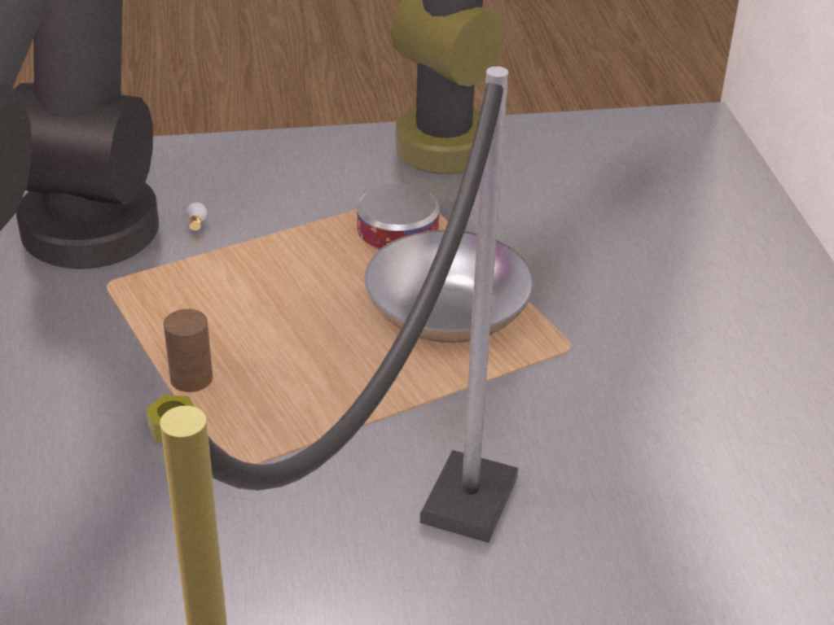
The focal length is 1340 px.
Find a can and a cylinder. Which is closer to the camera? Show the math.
Can: pixel (395, 213), depth ≈ 136.4 cm
Cylinder: pixel (188, 350), depth ≈ 116.4 cm
Compare the depths: 116.4 < 136.4
Closer: cylinder
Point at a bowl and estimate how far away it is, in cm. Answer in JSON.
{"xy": [454, 305], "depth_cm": 129.6}
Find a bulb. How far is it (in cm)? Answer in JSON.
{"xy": [195, 215], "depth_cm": 139.1}
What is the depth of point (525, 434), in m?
1.16
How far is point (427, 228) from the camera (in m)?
1.36
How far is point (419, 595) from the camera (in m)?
1.02
